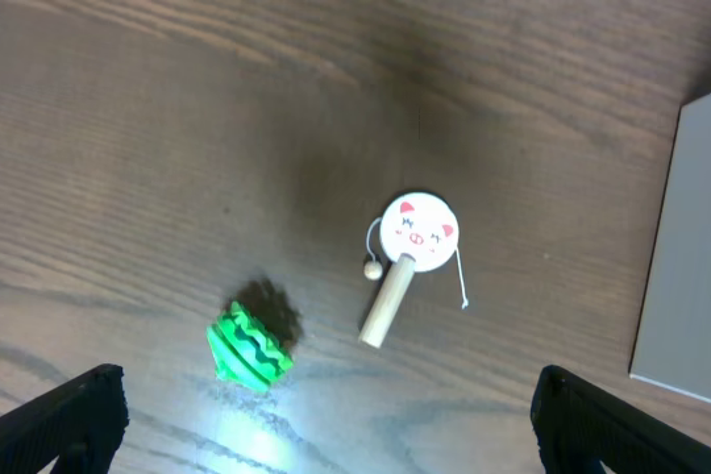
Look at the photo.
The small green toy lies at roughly 9.0in from the camera.
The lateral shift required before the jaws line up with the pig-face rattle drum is 2.4in right.
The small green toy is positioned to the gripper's left.
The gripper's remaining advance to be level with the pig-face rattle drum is 7.0in.
